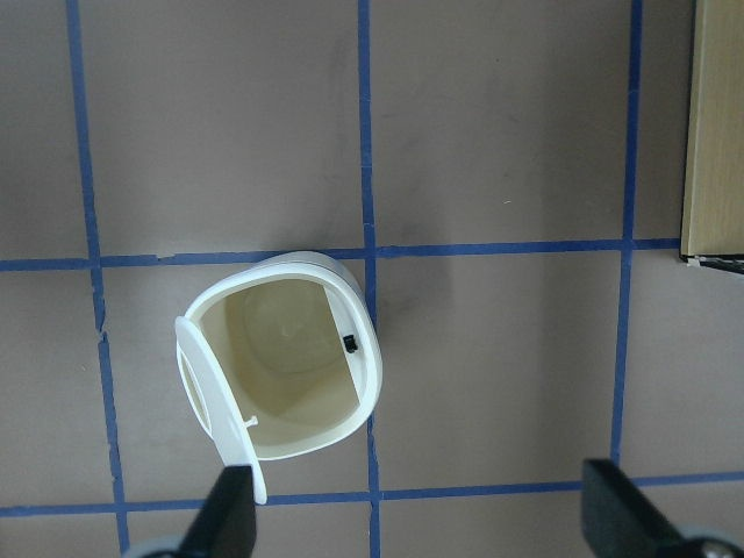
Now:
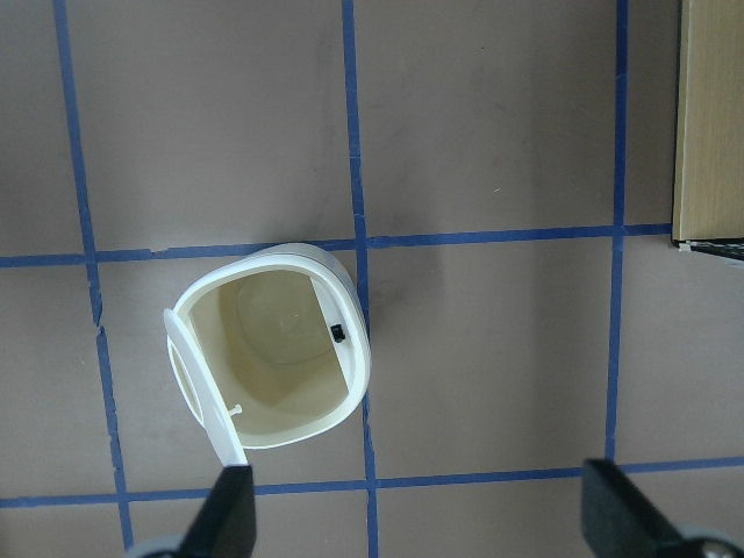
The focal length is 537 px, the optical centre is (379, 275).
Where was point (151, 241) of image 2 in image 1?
[158, 246]
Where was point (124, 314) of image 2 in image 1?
[128, 320]
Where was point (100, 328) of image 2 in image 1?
[103, 334]
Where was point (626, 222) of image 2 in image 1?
[635, 236]
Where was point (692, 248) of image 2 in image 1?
[700, 263]
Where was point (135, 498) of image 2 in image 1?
[133, 508]
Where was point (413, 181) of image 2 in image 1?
[424, 192]
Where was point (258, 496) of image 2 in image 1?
[260, 506]
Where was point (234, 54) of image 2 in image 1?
[247, 60]
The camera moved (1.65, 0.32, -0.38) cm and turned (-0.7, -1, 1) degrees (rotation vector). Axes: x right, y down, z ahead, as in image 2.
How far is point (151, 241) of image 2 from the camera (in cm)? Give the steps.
Same point in image 1: (158, 246)
Lens distortion: small
With the camera's turn undone = (158, 246) rotated by (0.7, 1, -1) degrees = (168, 243)
Parallax in x = 168 − 151 = 17 px
Pixels from centre = 168 − 379 = -211 px
Depth = (focal length × move right − pixels from centre × move ahead) / parallax = (537 × 1.65 − (-211) × (-0.38)) / 17 = (886.05 − 80.18) / 17 = 805.87 / 17 = 47.4 cm
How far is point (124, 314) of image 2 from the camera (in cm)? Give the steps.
Same point in image 1: (128, 320)
Lens distortion: small
With the camera's turn undone = (128, 320) rotated by (0.7, 1, -1) degrees = (140, 317)
Parallax in x = 140 − 124 = 16 px
Pixels from centre = 140 − 379 = -239 px
Depth = (focal length × move right − pixels from centre × move ahead) / parallax = (537 × 1.65 − (-239) × (-0.38)) / 16 = (886.05 − 90.82) / 16 = 795.23 / 16 = 49.7 cm
